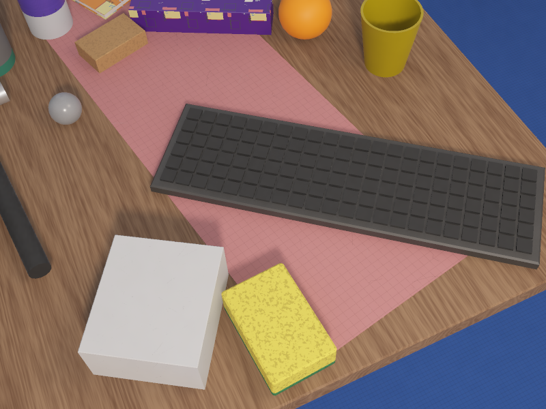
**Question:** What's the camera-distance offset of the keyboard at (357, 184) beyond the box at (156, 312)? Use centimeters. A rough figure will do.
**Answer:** 13 centimeters.

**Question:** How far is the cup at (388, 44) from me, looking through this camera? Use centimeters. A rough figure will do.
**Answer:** 84 centimeters.

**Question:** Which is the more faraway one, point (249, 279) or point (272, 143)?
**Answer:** Point (272, 143).

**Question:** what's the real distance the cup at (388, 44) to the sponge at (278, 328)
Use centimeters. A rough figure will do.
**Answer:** 38 centimeters.

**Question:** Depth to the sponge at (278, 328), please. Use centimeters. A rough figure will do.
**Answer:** 67 centimeters.

